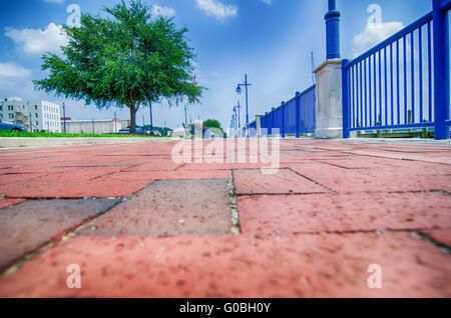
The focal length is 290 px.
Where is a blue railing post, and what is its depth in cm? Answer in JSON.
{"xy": [346, 99], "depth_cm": 402.0}
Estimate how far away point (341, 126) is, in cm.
418.4
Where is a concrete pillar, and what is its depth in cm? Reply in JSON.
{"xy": [329, 100], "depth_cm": 419.3}
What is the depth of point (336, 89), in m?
4.152
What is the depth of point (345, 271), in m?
0.927
